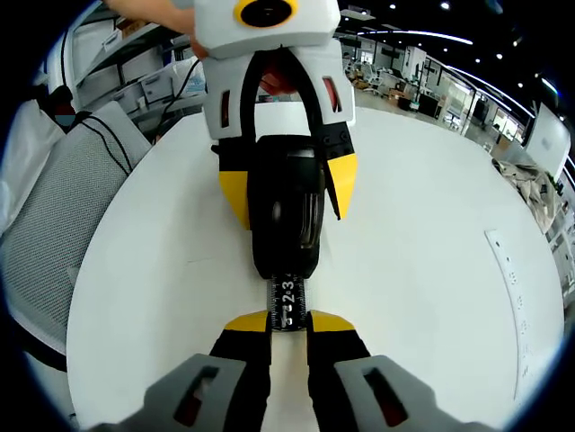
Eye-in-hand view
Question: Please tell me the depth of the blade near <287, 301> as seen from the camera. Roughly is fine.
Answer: Around 12 centimetres.

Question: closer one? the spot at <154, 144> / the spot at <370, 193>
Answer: The spot at <370, 193>.

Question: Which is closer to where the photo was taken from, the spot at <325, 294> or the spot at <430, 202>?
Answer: The spot at <325, 294>.

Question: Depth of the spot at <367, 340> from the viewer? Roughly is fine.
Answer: Around 11 centimetres.

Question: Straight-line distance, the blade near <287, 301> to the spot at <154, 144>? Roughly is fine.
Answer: Around 43 centimetres.

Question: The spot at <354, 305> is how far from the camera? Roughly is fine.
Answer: Around 13 centimetres.

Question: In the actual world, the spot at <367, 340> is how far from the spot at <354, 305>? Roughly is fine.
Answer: Around 3 centimetres.

